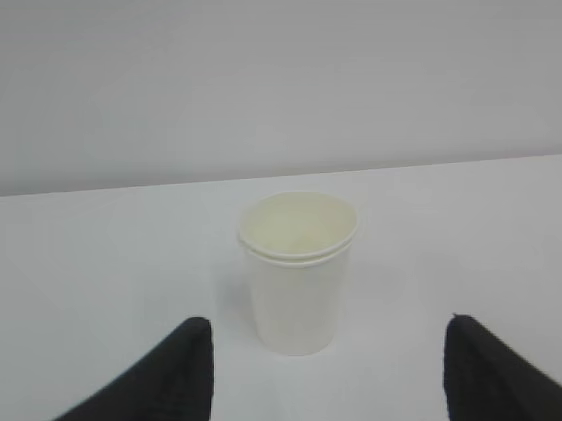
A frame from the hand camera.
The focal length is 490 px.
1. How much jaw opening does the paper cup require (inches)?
2.2
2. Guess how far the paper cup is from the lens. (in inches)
12.5
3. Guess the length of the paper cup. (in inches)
4.0
